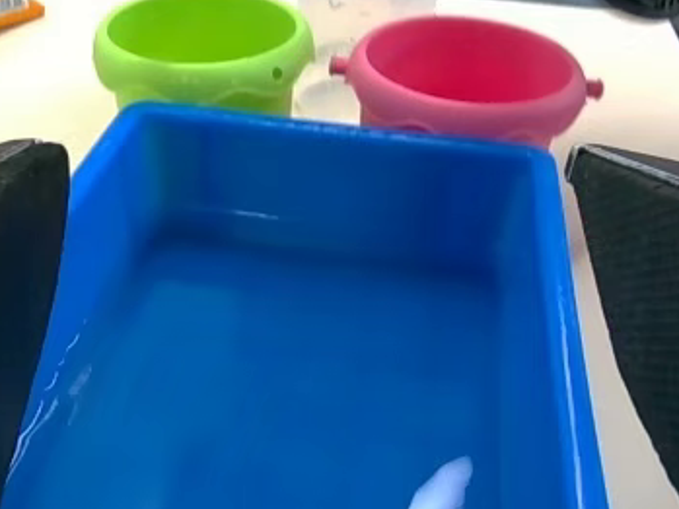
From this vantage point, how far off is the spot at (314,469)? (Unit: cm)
27.7 centimeters

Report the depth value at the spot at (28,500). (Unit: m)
0.257 meters

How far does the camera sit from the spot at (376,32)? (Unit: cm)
39.8 centimeters

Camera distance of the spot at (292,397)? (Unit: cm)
30.2 centimeters

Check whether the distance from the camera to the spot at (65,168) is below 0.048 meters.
no

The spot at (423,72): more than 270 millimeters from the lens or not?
yes

